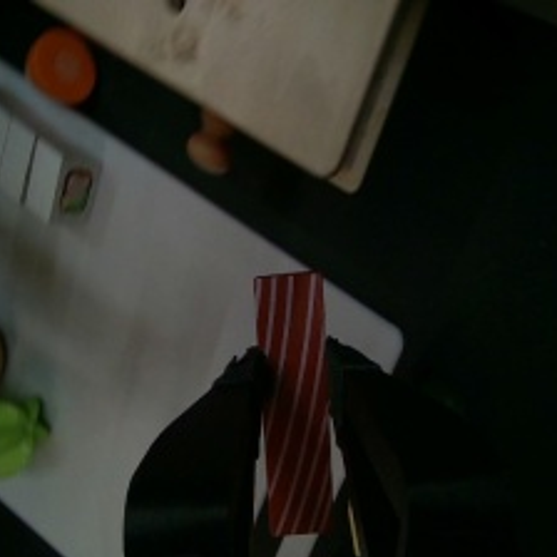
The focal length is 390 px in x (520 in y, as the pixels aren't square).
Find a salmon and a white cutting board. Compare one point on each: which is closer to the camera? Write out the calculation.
Salmon: at (294, 461), depth ≈ 13.3 cm
White cutting board: at (133, 274), depth ≈ 27.2 cm
Comparison: 13.3 < 27.2
Closer to the camera: salmon
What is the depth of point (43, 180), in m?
0.247
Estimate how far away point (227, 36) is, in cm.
13.6
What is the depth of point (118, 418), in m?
0.292
